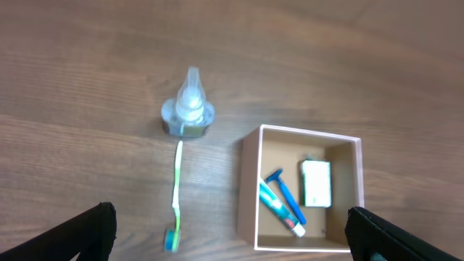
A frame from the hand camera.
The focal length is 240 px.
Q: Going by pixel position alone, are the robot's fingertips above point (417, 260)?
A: Yes.
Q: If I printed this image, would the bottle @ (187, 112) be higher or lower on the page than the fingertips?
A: In the image, the bottle @ (187, 112) appears higher than the fingertips.
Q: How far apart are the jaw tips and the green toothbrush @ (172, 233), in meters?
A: The straight-line distance between the gripper tips and the green toothbrush @ (172, 233) is 0.345 m.
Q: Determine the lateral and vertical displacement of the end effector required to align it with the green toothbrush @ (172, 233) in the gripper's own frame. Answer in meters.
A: Aligning the claw with the green toothbrush @ (172, 233) in gripper coordinates takes 0.101 m left and 0.256 m down.
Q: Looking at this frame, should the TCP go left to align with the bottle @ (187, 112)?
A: yes
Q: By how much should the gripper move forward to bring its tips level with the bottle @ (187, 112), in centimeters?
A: The gripper's remaining advance to be level with the bottle @ (187, 112) is 23.6 cm.
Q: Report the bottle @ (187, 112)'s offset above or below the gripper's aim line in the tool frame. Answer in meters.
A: In the end effector's frame, the vertical correction needed to align with the bottle @ (187, 112) is 0.048 m down.
